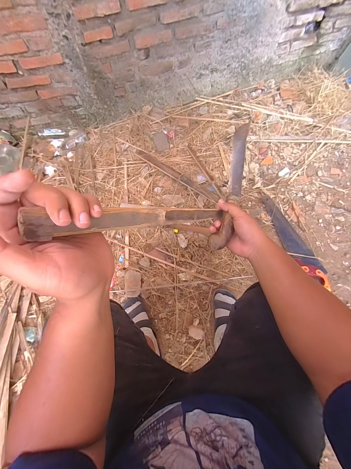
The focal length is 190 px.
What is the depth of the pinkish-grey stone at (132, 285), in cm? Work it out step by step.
Edges: (132, 269), (132, 297)
Real span ≈ 11.4 cm
Span in the image = 297 - 269 = 28 px
Depth = focal length · real span / span in the image = 190 · 11.4 / 28 = 77.4 cm
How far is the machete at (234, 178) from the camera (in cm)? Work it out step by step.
Edges: (248, 122), (217, 250)
Real span ≈ 30.6 cm
Span in the image = √((248 - 217)² + (250 - 122)²) = 132 px
Depth = focal length · real span / span in the image = 190 · 30.6 / 132 = 44.0 cm
